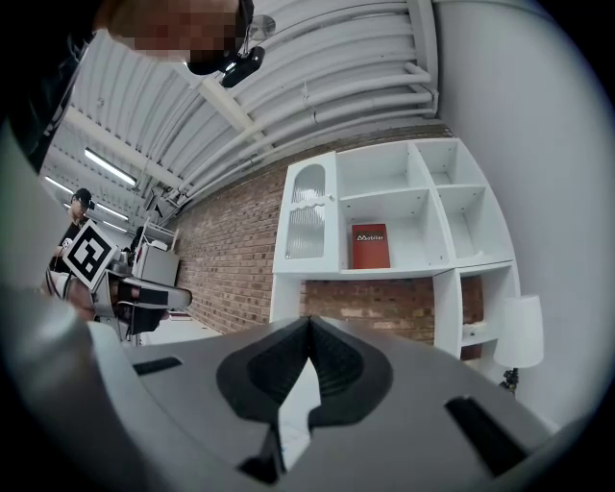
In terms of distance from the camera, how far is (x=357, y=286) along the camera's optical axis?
2.521 ft

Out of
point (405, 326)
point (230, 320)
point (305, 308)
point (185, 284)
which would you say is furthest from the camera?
point (185, 284)

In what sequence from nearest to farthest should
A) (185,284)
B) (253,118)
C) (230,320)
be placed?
(230,320) < (253,118) < (185,284)

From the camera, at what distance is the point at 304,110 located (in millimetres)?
1000

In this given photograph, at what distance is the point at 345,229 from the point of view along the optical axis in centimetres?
68.7

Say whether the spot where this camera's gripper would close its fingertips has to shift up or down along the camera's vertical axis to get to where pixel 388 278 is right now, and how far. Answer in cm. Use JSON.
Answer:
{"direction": "down", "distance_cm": 10.0}

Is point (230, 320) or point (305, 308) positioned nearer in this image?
point (305, 308)

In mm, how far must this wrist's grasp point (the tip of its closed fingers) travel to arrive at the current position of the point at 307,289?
808

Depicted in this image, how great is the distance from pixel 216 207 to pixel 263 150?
3.363ft

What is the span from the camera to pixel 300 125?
1.096 m

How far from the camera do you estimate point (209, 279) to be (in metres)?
1.365

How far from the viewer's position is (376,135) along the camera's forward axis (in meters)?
1.074

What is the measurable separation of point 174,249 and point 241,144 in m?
2.297

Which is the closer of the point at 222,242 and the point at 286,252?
the point at 286,252

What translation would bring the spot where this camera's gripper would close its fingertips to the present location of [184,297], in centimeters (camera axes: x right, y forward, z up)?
(-18.1, 6.3, -2.5)

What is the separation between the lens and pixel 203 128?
133.3cm

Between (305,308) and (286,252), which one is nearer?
(286,252)

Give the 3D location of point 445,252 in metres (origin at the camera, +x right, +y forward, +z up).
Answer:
(0.482, 0.405, -0.025)

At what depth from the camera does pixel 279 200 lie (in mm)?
1270

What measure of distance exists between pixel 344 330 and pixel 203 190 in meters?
2.625

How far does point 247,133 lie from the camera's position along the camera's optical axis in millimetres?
1144

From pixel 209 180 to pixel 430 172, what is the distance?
8.056 ft

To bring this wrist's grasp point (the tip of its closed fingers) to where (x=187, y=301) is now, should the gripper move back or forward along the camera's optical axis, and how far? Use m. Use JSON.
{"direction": "forward", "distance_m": 0.068}

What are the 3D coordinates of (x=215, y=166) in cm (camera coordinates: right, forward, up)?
(-131.7, 168.1, 110.2)

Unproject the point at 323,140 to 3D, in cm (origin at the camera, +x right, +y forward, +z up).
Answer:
(13.8, 129.1, 106.6)

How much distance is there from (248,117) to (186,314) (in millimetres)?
2374

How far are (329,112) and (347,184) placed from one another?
73.1 centimetres
